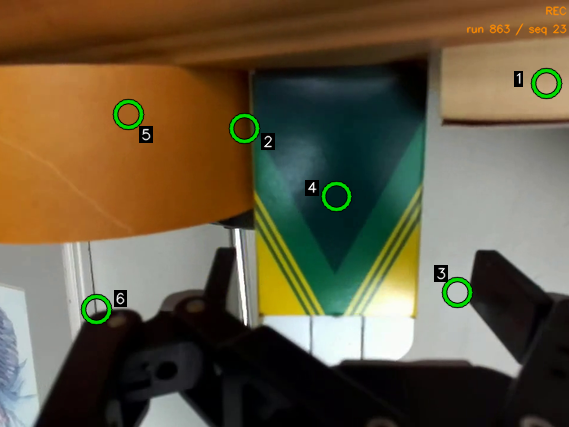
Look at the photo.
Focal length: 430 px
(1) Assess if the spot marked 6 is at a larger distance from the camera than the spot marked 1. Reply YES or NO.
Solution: YES.
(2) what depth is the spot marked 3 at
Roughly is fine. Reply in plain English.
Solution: As far as I can tell, the spot marked 3 is 352 millimeters from the camera.
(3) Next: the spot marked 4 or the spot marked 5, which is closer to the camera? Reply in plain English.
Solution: The nearer to the camera, of the spot marked 4 and the spot marked 5, is the spot marked 5.
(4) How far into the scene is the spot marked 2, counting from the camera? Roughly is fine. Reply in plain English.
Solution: The distance between the lens and the spot marked 2 is 146 millimeters.
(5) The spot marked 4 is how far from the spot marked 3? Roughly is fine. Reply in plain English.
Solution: distance from the spot marked 3 to the spot marked 4 is roughly 249 millimeters
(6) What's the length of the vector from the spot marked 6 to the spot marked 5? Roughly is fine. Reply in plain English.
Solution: The actual distance between the spot marked 6 and the spot marked 5 is close to 488 millimeters.
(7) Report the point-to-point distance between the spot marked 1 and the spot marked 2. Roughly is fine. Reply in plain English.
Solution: The 3D distance between the spot marked 1 and the spot marked 2 comes to 86 millimeters.
